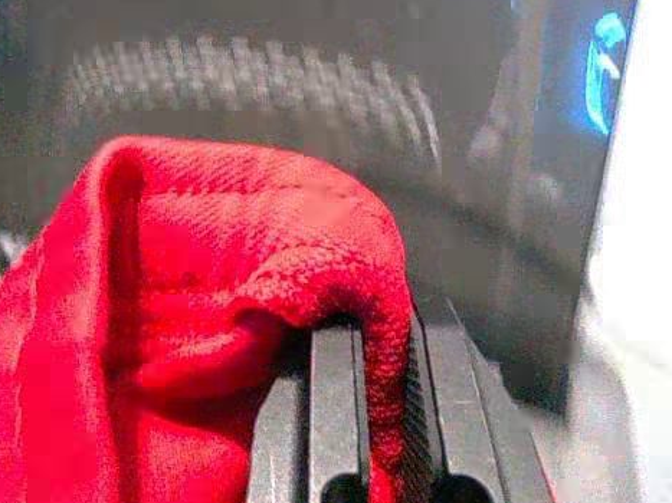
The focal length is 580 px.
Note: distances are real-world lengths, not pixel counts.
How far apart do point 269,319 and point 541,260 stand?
0.694 feet

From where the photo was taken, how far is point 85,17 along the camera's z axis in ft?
1.203

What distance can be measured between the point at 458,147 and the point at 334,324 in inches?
8.53

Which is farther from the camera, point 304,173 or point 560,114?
point 560,114

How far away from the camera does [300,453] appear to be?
0.228 ft

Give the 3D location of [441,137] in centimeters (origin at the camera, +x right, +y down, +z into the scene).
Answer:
(5.2, -5.6, 28.4)

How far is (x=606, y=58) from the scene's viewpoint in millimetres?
246

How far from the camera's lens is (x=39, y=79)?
0.391 meters

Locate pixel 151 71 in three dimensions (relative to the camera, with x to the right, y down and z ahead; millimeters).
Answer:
(-115, -113, 351)

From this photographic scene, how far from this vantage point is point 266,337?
3.33 inches

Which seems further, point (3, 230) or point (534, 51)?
point (3, 230)

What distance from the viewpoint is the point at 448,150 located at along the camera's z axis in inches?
11.16

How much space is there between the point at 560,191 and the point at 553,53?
0.061m

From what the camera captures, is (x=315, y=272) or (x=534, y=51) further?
(x=534, y=51)

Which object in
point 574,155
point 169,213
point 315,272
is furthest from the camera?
point 574,155

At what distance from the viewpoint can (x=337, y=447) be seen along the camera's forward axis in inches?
2.68

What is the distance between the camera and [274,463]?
6.9 cm

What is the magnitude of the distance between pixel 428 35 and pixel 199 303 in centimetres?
22.5

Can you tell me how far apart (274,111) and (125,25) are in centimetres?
12.2

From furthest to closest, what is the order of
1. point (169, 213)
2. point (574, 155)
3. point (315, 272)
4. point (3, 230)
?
point (3, 230) → point (574, 155) → point (169, 213) → point (315, 272)

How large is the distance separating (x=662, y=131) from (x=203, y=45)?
0.295m

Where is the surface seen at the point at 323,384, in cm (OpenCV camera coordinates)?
(-0.2, 1.7, 7.4)

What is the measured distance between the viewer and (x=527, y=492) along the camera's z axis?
2.68 inches
